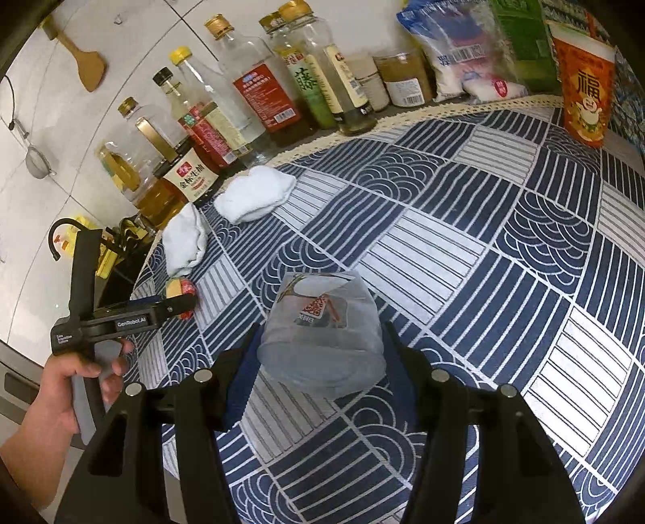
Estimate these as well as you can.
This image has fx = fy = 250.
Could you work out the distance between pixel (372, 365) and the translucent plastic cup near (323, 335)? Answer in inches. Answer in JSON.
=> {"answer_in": 1.0}
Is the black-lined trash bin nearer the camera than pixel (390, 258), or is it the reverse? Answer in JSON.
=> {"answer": null}
